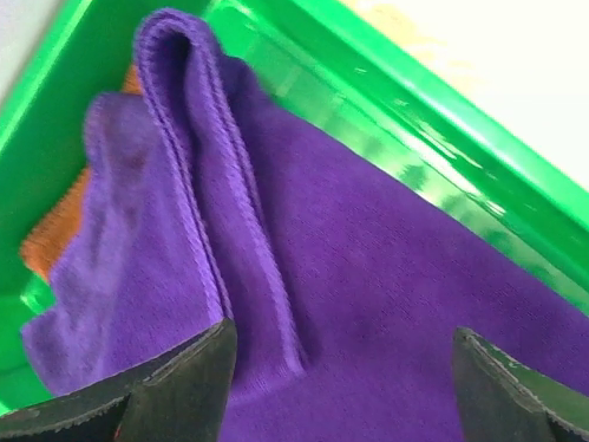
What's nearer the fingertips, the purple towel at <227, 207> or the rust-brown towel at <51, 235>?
The purple towel
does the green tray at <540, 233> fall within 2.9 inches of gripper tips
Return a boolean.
False
